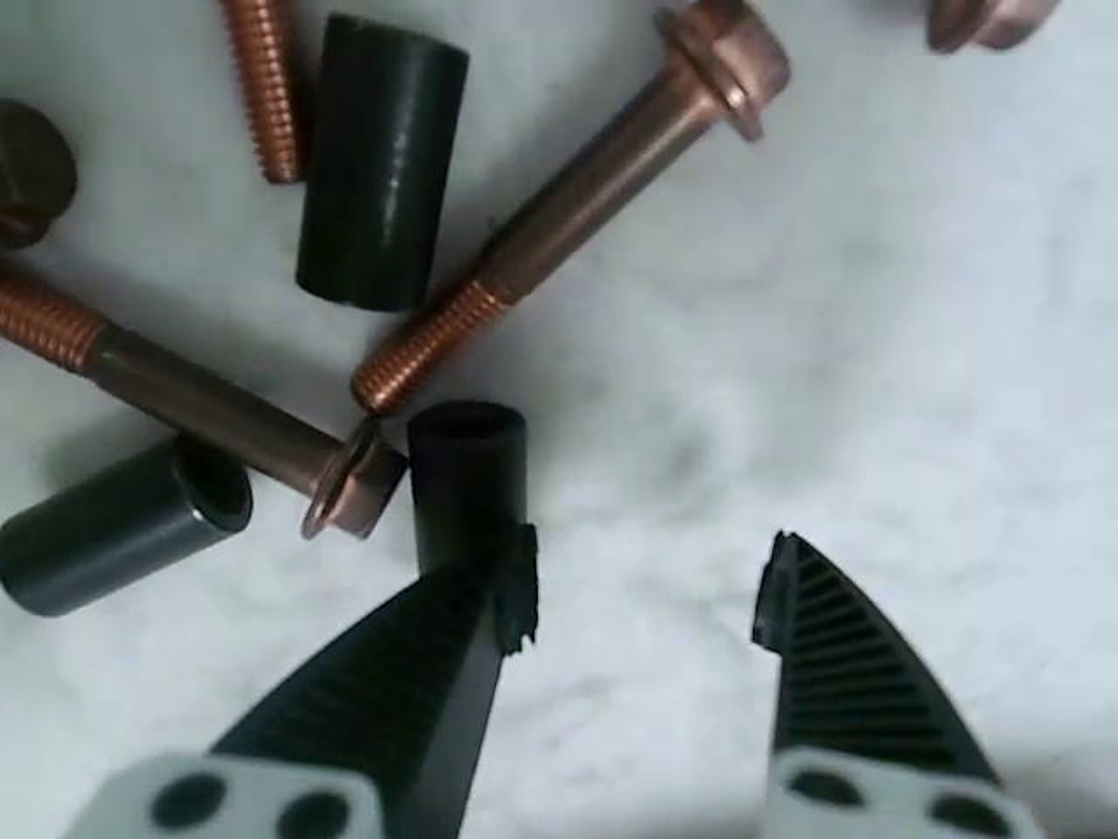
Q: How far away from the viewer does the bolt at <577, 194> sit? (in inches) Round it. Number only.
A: 4
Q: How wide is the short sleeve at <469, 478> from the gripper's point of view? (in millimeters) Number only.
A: 17
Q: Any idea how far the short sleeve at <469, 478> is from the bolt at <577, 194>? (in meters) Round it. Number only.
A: 0.04
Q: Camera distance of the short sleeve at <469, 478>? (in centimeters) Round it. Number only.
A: 11
